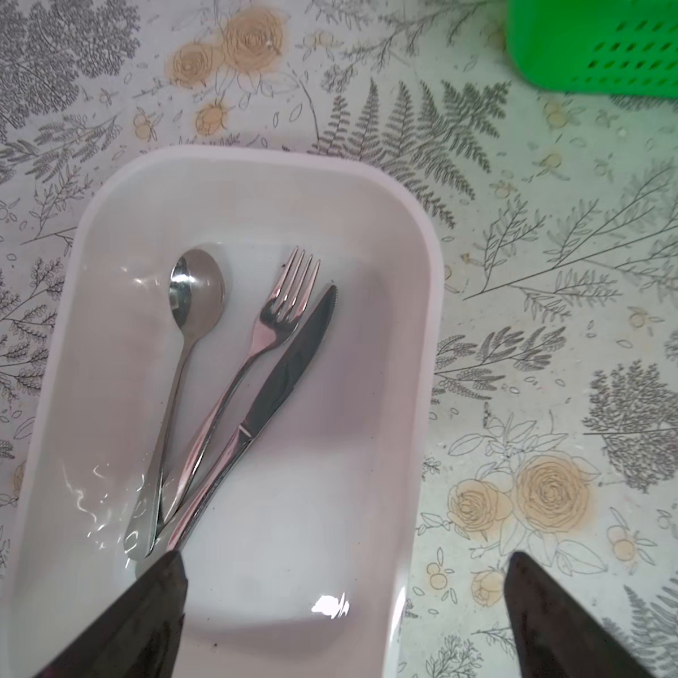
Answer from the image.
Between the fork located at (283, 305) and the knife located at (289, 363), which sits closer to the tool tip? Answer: The knife.
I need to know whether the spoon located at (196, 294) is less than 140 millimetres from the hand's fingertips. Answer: No.
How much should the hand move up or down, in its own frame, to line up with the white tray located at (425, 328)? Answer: Up 28 millimetres.
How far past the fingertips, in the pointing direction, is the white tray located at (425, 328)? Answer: About 79 millimetres.
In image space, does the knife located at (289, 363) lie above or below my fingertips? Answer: Above.
